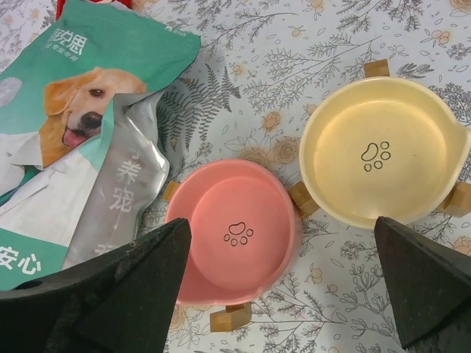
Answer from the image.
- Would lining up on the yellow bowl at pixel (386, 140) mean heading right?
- Yes
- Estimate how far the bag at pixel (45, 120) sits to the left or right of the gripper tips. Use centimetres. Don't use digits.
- Left twenty-three centimetres
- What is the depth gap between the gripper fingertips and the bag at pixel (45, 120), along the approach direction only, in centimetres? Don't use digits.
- Seventeen centimetres
